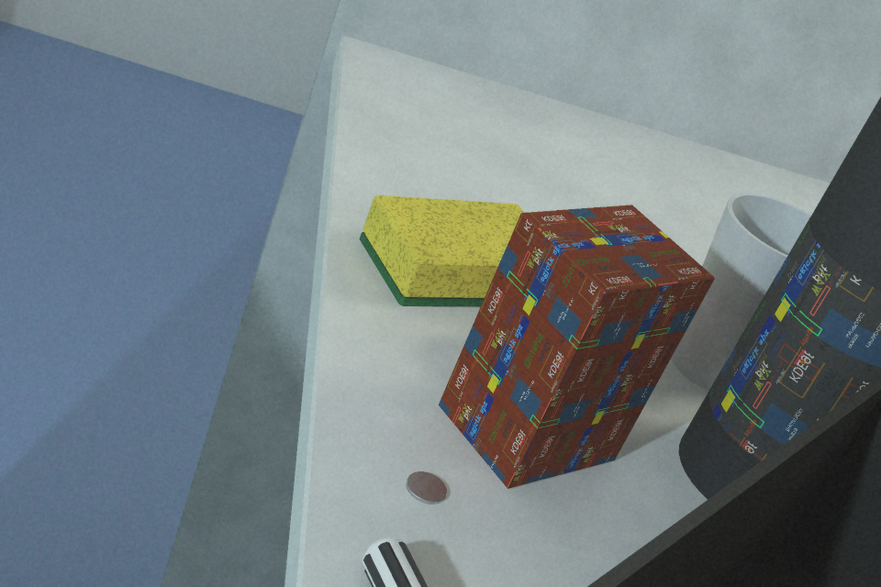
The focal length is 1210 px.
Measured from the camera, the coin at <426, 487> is fifty-nine centimetres away.
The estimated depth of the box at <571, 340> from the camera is fifty-seven centimetres.
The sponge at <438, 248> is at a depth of seventy-two centimetres.
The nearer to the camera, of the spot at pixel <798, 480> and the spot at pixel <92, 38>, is the spot at pixel <798, 480>.
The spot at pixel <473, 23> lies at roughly one hundred two centimetres from the camera.
